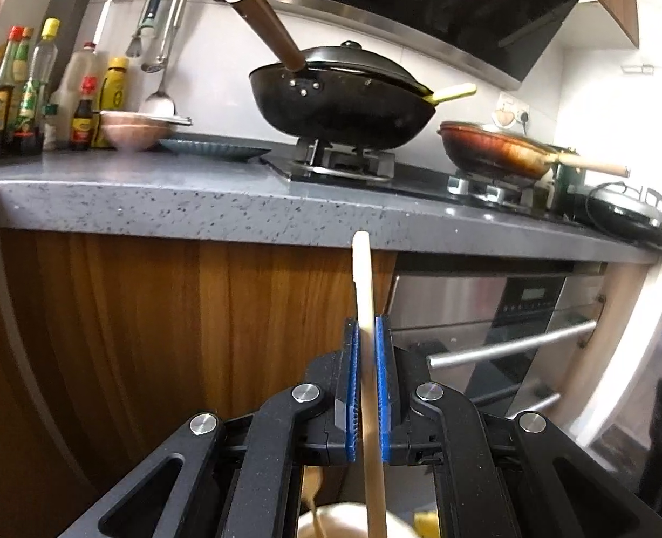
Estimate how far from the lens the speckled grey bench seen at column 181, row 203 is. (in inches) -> 10.0
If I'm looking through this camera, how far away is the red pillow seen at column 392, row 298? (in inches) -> no red pillow in this image
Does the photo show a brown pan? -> yes
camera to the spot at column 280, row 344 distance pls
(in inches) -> 14.5
